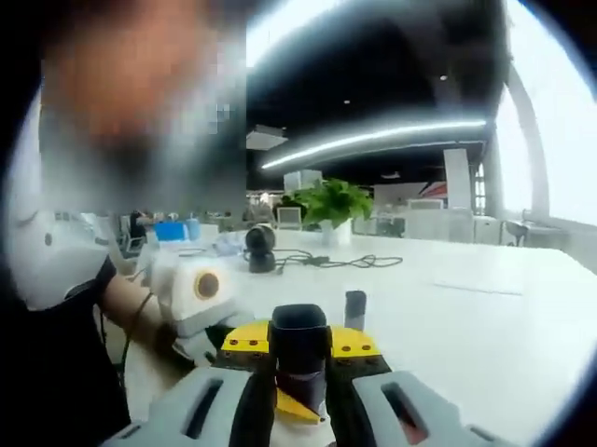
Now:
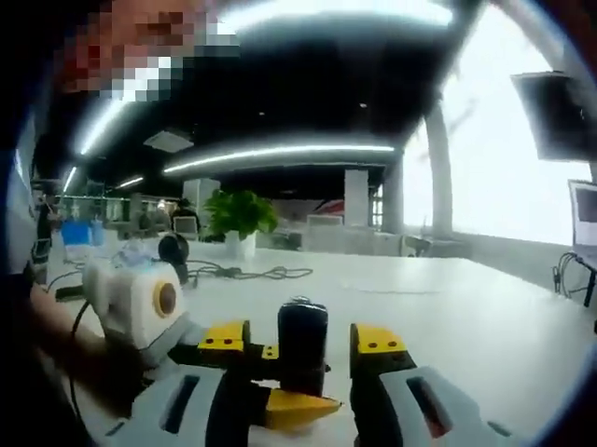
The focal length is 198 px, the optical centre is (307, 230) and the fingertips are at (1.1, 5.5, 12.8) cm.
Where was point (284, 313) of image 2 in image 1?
[279, 315]
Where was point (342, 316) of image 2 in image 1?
[414, 313]
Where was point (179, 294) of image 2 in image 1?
[226, 282]
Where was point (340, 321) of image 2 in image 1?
[408, 319]
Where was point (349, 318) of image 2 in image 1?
[419, 316]
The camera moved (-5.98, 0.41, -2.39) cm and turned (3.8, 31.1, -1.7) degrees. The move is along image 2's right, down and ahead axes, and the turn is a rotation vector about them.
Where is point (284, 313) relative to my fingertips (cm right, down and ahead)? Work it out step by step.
Match in image 1: (279, 315)
Lens distortion: small
Corrected for the turn = (279, 315) rotated by (-3.8, -31.1, 1.7) degrees = (138, 356)
Parallax in x = 138 − 284 = -146 px
Pixels from centre = 138 − 307 = -169 px
Depth = (focal length × move right − pixels from centre × move ahead) / parallax = (198 × (-5.98) − (-169) × (-2.39)) / (-146) = (-1184.04 − 403.91) / (-146) = -1587.95 / (-146) = 10.9 cm
Right of the camera ≈ -1.4 cm
Down from the camera ≈ 4.9 cm
Offset = (right, down, depth) − fingertips = (-1.4, 4.9, 10.9) − (1.1, 5.5, 12.8) = (-2.5, -0.6, -1.9) cm
Between the fingers? maybe
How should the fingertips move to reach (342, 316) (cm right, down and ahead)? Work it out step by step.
Match in image 1: (414, 313)
Lens distortion: too large to triangulate
Depth ≈ 35.8 cm
Right of the camera ≈ 6.8 cm
Down from the camera ≈ 16.8 cm
Offset = (right, down, depth) − fingertips = (6.8, 16.8, 35.8) − (1.1, 5.5, 12.8) = (5.7, 11.3, 23.0) cm
Between the fingers? no
